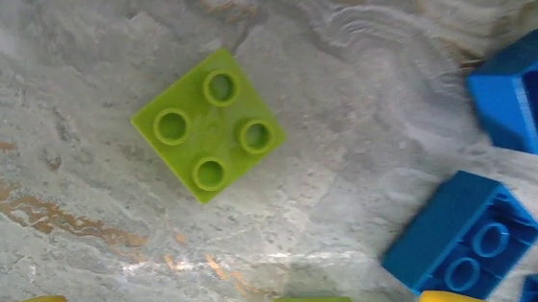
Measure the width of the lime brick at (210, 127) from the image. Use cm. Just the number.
3.1
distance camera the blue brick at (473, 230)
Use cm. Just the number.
13.3
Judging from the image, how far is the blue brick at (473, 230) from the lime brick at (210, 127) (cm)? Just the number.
10.2
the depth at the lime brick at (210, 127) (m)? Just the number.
0.103
